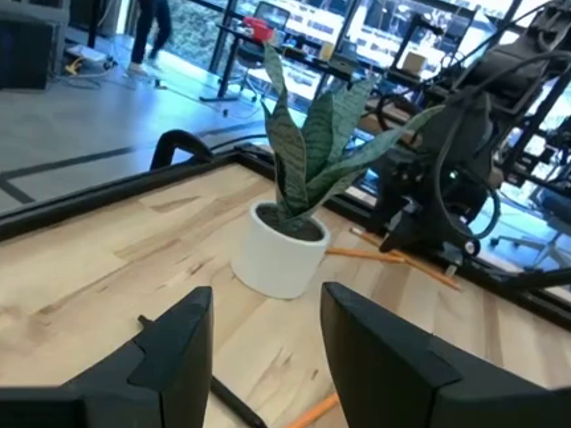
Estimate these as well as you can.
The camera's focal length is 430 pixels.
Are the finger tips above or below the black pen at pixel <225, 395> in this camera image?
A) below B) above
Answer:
B
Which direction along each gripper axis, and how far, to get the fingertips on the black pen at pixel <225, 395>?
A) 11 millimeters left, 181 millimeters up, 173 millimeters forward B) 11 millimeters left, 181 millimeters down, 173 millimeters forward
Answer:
B
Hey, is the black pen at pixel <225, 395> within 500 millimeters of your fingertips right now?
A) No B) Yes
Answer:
B
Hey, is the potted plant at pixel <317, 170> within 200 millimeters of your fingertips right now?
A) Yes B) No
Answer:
B
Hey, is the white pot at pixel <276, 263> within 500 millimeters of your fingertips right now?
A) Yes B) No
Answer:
A
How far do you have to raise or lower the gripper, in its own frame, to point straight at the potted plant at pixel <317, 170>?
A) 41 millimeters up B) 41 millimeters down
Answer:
B
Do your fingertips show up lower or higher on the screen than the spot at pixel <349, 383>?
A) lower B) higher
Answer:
B
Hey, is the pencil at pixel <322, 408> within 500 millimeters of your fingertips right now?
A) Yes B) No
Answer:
A
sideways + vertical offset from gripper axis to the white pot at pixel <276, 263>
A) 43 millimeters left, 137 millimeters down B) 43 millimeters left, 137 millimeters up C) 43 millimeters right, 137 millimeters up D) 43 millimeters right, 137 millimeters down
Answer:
D
